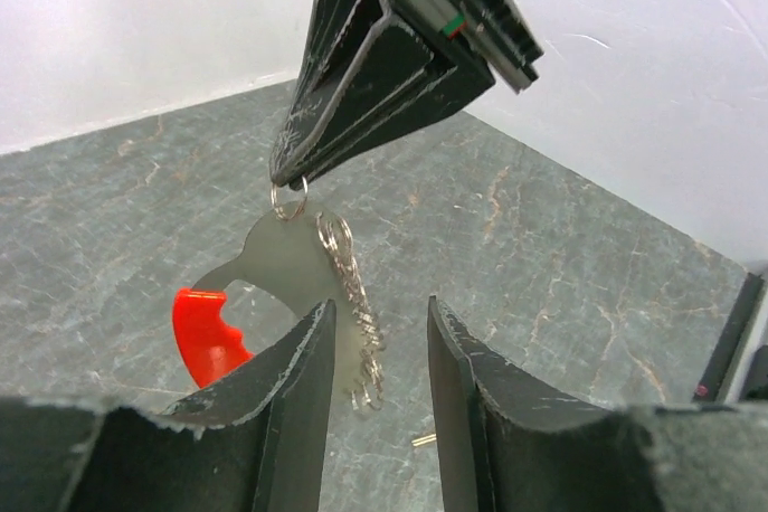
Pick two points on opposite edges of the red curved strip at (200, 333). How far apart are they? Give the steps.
Actual size ~ 2.2 cm
Edges: (176, 345), (225, 323)
Apparent size = sqrt((225 - 176)**2 + (345 - 323)**2) = 54 px
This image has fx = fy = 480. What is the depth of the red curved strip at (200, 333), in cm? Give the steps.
Distance from the camera = focal length * actual size / apparent size = 480 * 2.2 / 54 = 19.6 cm
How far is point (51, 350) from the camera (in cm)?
38.4
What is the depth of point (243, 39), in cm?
70.3
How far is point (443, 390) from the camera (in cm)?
10.6
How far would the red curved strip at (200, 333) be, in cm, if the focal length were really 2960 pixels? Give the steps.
Distance from the camera = focal length * actual size / apparent size = 2960 * 2.2 / 54 = 120.6 cm
